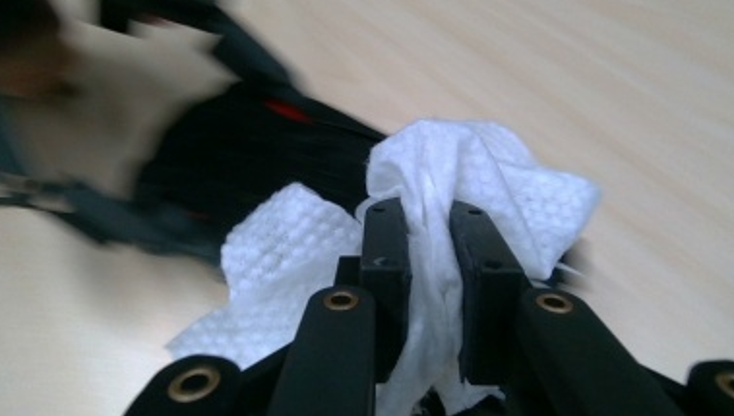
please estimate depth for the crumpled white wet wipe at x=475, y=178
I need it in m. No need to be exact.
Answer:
It's 0.10 m away.
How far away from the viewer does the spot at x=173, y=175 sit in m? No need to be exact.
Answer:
The spot at x=173, y=175 sits about 0.15 m away.
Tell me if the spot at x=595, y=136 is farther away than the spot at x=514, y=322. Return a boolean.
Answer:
true
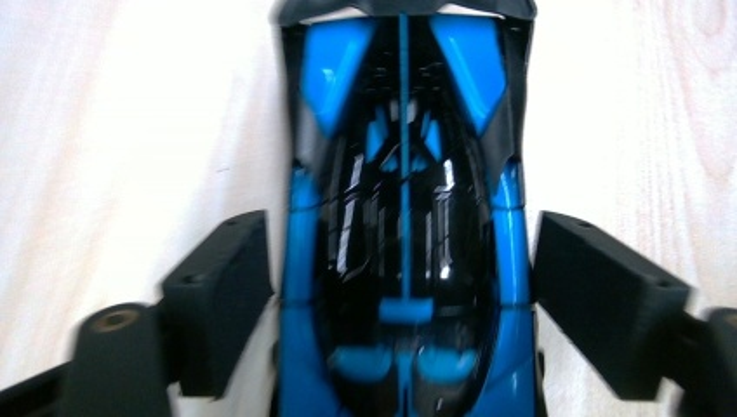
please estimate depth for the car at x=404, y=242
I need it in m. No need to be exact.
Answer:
It's 0.08 m away.
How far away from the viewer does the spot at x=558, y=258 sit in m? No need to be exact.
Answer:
The spot at x=558, y=258 sits about 0.08 m away.
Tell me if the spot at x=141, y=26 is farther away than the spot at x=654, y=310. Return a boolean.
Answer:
true
